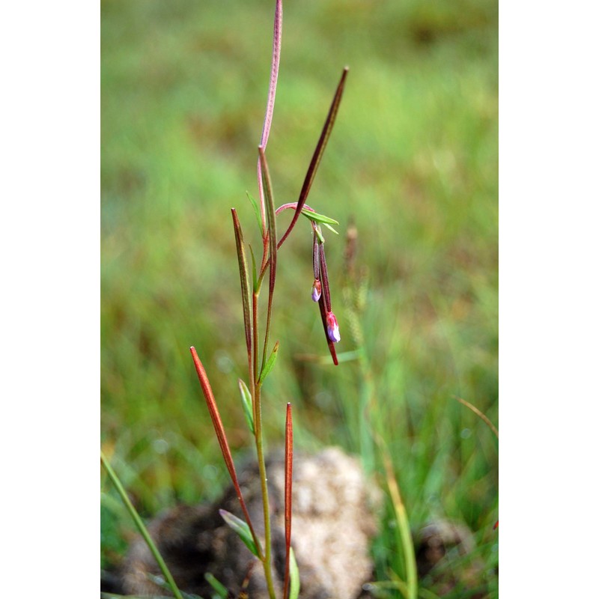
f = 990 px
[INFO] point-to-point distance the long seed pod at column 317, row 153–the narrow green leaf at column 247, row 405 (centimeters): 8.1
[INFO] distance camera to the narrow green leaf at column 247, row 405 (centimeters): 28.6
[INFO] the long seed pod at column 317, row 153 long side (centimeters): 4.8
